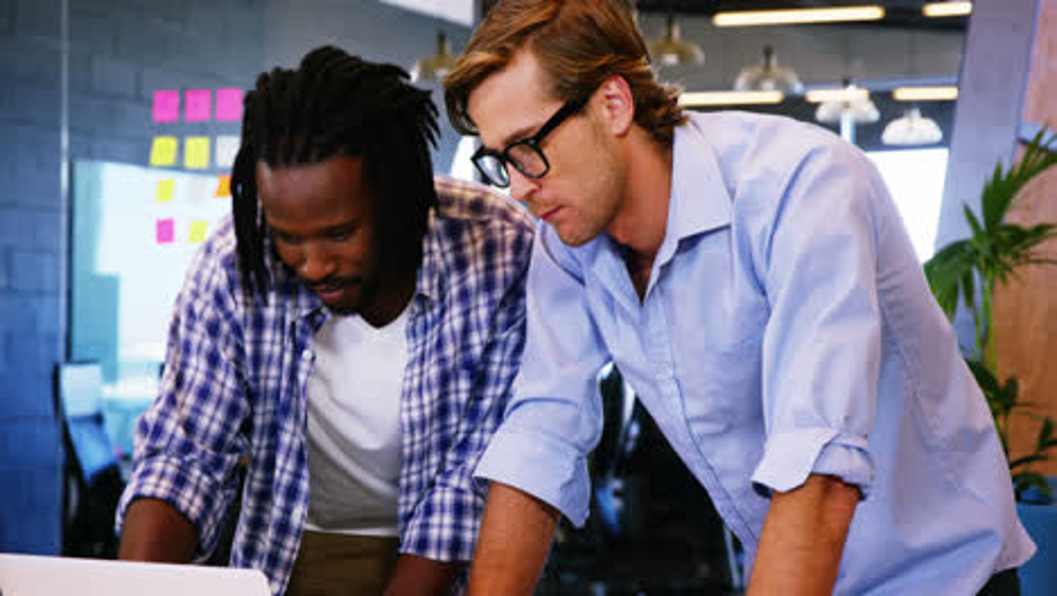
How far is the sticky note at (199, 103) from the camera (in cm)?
475.8
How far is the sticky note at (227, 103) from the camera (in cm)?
477.0
